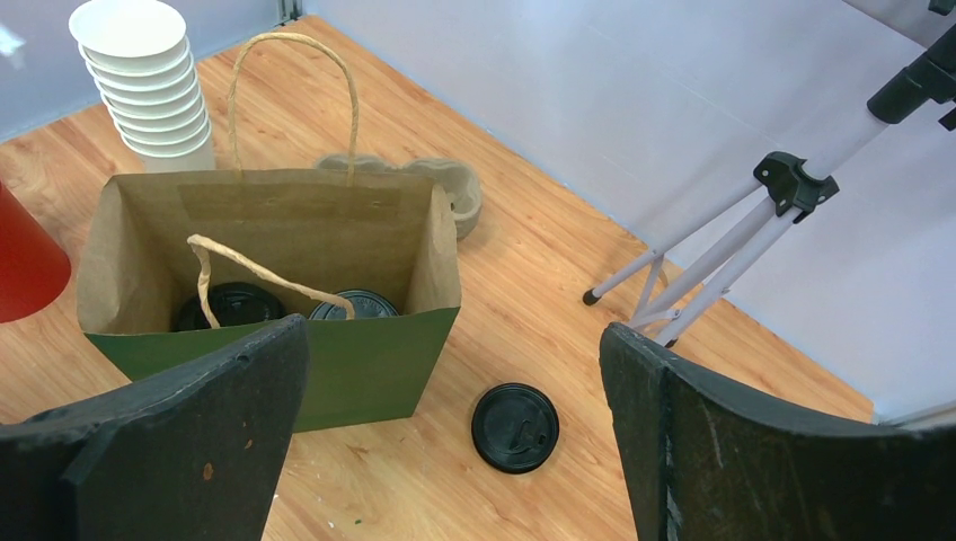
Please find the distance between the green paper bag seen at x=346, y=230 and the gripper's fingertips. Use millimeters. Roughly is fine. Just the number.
271
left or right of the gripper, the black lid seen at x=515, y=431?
right
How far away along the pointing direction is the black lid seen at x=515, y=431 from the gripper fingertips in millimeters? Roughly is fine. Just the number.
117
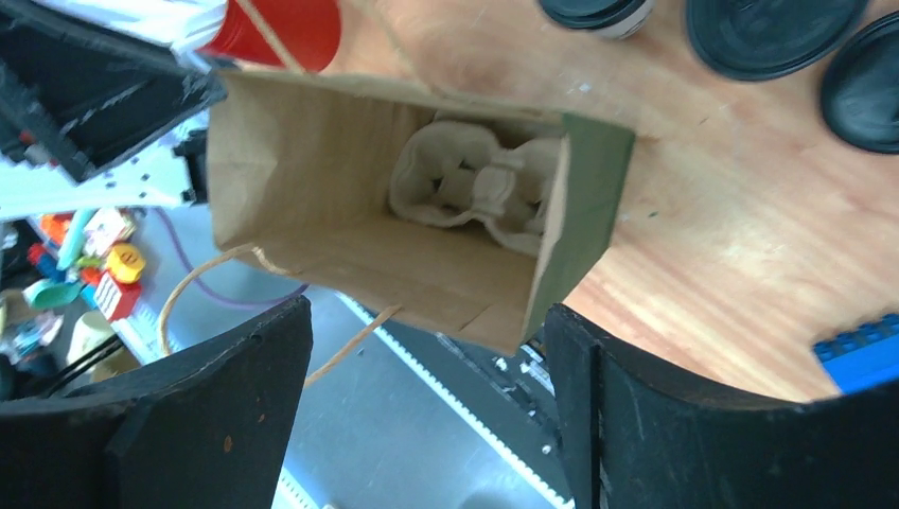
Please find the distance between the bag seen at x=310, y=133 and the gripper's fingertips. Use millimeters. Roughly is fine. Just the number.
220
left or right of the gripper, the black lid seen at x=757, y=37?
right
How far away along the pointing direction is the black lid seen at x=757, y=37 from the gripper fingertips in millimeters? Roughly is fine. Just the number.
183
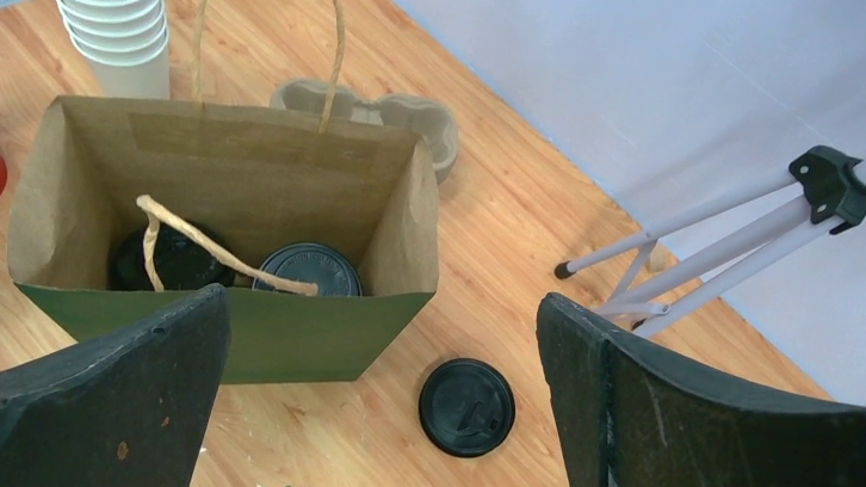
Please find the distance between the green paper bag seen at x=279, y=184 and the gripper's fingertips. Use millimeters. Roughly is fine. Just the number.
247
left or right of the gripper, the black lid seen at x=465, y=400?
right
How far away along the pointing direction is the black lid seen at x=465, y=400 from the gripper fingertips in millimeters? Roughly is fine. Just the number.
119
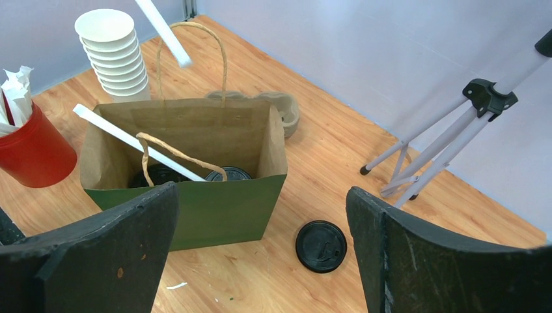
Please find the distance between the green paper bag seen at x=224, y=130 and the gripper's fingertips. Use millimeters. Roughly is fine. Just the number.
268
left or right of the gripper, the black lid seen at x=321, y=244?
right
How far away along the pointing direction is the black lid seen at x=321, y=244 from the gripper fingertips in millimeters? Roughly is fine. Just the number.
124
